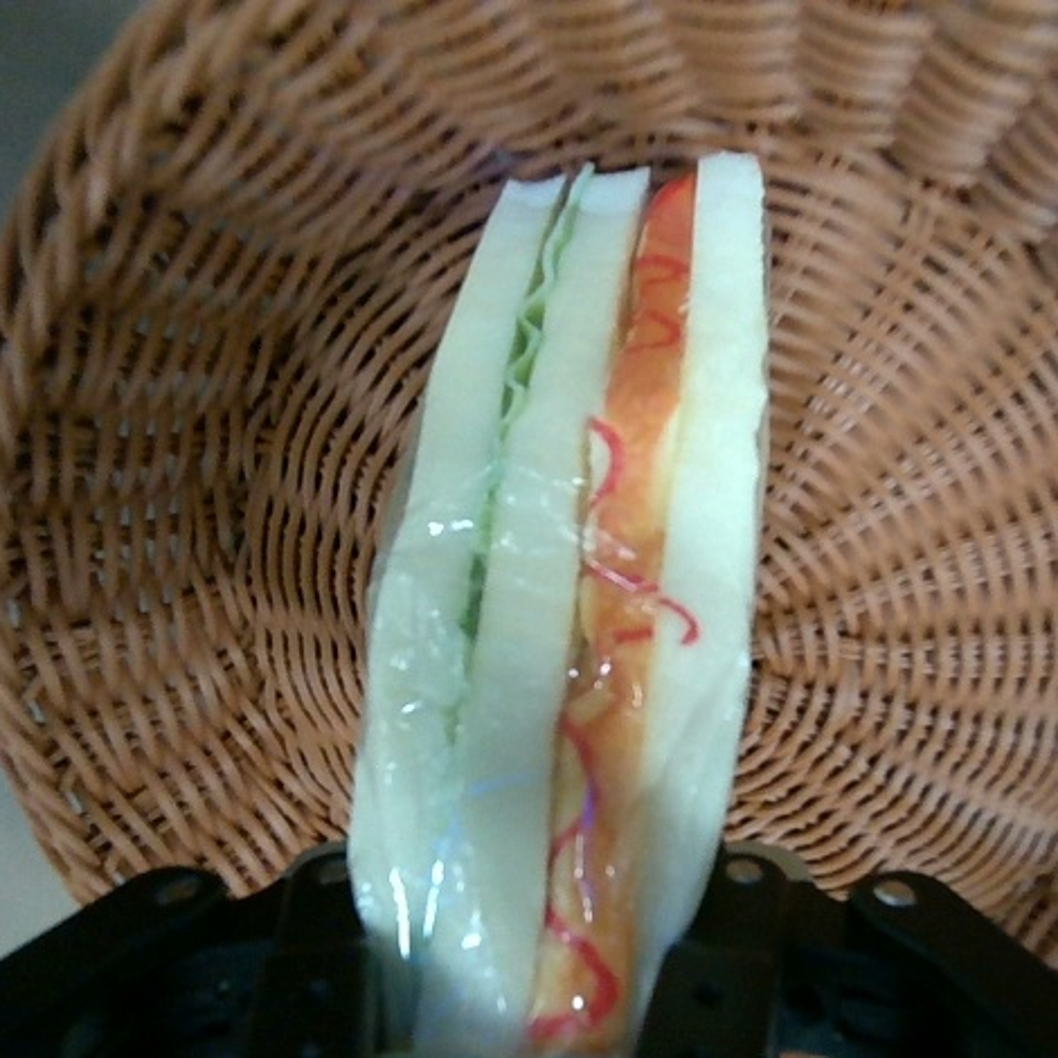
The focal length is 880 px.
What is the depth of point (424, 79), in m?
0.16
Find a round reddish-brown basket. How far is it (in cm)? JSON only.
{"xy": [1047, 687], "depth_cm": 19.2}
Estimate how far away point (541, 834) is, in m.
0.10
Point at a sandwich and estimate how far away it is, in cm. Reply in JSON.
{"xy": [563, 579], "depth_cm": 11.2}
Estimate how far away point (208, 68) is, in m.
0.14
